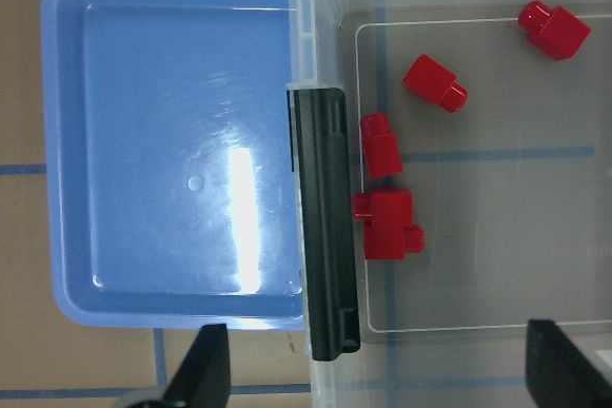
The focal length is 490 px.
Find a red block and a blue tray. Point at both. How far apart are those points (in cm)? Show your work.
Red block: at (557, 33), depth ≈ 43.8 cm
Blue tray: at (173, 220), depth ≈ 48.9 cm
Offset in the image plane ≈ 40.2 cm
Depth offset = 48.9 - 43.8 = 5.1 cm
Straight-line distance = sqrt(offset in the image plane^2 + depth offset^2) = sqrt(40.2^2 + 5.1^2) = 40.5 cm
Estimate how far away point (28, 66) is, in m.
0.477
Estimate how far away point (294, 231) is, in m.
0.490
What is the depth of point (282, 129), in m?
0.480
